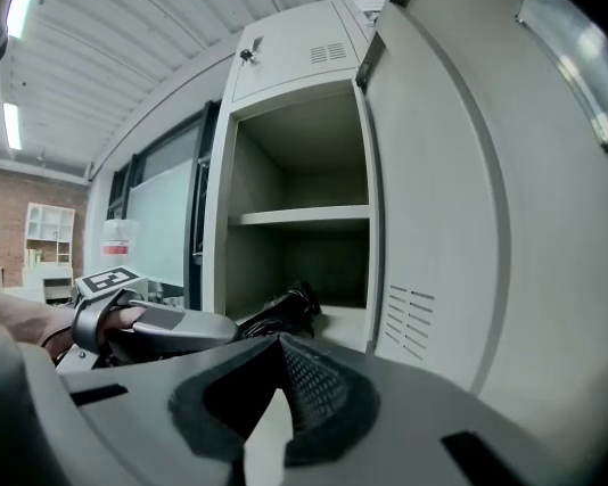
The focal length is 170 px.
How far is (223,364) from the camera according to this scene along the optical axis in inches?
2.36

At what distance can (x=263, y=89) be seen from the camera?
264 mm

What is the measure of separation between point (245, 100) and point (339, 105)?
0.185 metres

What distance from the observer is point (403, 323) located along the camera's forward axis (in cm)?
15.4

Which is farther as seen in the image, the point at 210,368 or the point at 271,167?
the point at 271,167

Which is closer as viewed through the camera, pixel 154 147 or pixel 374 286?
pixel 374 286

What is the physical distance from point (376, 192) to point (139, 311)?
0.272m

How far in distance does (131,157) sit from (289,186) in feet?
10.068

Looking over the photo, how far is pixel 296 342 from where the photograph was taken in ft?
0.306

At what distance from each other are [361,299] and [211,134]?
1.749 metres

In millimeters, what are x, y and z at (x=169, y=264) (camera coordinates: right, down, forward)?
(-1247, 200, 1308)

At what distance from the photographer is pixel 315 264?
0.629 m

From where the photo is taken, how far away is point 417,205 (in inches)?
5.79

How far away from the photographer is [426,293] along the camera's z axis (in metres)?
0.129

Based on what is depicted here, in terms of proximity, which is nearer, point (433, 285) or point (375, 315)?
point (433, 285)

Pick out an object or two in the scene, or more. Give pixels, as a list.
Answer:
- folded black umbrella (284, 306)

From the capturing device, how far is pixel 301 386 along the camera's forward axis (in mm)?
78

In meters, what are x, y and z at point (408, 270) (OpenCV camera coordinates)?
(0.104, 0.026, 0.159)
